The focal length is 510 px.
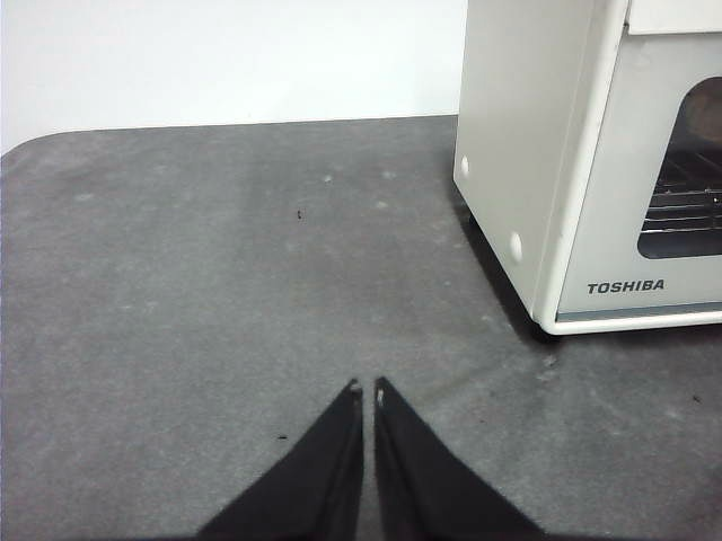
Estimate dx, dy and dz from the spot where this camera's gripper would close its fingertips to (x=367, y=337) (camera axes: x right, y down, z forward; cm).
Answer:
(-0.1, 1.5, 18.9)

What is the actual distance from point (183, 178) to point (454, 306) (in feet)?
1.125

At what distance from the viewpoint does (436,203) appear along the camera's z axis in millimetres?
482

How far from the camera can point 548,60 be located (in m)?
0.242

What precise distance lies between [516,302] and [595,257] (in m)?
0.099

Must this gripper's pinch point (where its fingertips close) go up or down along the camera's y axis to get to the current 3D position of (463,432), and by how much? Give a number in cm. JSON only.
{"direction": "down", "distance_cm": 5.4}

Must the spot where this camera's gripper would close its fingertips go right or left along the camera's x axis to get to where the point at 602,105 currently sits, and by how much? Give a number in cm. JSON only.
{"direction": "right", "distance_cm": 9.6}

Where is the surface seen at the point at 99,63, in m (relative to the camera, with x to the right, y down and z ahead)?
(-0.332, -0.256, 0.634)

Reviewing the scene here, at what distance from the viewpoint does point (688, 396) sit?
277 mm

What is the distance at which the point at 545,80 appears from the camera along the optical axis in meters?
0.246

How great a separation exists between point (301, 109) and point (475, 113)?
38.0cm

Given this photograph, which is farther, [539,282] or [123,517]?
[539,282]

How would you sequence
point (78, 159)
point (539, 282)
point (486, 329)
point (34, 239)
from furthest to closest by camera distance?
point (78, 159)
point (34, 239)
point (486, 329)
point (539, 282)

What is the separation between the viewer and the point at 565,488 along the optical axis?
232mm

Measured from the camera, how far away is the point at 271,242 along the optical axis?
0.425 metres

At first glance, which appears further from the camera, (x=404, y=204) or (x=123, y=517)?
(x=404, y=204)

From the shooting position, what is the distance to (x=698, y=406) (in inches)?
10.65

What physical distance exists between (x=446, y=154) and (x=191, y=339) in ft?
1.228

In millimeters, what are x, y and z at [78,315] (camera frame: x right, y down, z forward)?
(-195, 29, 346)

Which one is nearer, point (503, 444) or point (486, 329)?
point (503, 444)

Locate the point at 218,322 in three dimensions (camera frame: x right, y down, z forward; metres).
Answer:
(-0.099, 0.034, 0.336)

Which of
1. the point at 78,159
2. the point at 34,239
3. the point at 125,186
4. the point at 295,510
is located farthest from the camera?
the point at 78,159

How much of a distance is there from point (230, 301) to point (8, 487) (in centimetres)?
16.0

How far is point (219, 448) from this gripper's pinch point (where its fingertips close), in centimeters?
15.4

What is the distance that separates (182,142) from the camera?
63.8 cm

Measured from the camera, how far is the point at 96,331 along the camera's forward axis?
1.082 ft

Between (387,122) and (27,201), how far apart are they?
0.427 meters
